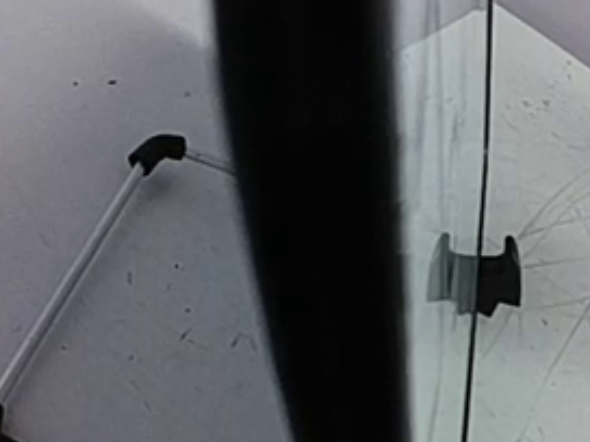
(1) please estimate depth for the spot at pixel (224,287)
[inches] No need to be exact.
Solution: 11 in or so.
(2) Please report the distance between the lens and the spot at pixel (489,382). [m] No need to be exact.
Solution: It's roughly 0.29 m from the lens.
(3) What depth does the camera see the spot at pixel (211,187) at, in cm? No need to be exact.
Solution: The spot at pixel (211,187) sits about 32 cm away.
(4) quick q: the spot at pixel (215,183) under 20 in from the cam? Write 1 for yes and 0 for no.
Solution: 1
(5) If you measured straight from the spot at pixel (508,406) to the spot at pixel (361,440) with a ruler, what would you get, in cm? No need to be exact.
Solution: They're about 27 cm apart.
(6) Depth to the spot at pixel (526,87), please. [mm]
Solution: Around 528 mm.
